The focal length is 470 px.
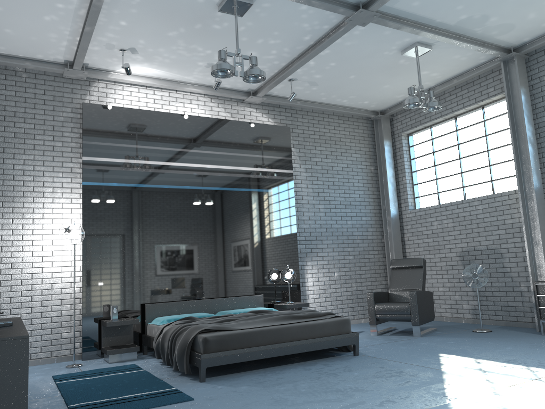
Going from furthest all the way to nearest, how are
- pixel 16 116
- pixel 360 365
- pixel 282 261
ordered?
pixel 282 261, pixel 16 116, pixel 360 365

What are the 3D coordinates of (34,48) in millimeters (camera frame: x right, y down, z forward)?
(-3054, -1996, 6051)

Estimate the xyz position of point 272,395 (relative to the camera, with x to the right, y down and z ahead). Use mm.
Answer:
(-2, 1558, 3853)

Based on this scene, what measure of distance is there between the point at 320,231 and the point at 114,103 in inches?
158

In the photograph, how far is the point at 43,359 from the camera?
602cm

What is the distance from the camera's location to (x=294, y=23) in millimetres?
5793

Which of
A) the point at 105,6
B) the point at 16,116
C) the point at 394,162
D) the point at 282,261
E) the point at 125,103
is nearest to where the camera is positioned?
the point at 105,6

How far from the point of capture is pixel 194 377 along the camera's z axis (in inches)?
186

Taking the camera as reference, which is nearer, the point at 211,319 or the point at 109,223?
the point at 211,319

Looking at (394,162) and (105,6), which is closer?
(105,6)

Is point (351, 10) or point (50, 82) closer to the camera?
point (351, 10)

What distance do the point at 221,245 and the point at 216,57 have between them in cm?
278

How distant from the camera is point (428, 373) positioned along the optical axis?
170 inches

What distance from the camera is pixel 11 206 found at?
20.1ft

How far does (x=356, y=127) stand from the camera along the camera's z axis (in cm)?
921

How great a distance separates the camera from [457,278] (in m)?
7.88

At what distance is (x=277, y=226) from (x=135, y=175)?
242 cm

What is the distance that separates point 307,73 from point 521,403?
541cm

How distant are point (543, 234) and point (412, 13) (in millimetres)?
3422

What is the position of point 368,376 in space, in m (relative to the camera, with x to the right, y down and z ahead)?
(0.88, 1.58, 4.34)

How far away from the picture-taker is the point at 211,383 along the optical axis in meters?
4.40

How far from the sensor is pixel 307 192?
27.6 feet

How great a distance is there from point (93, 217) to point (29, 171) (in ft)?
3.35
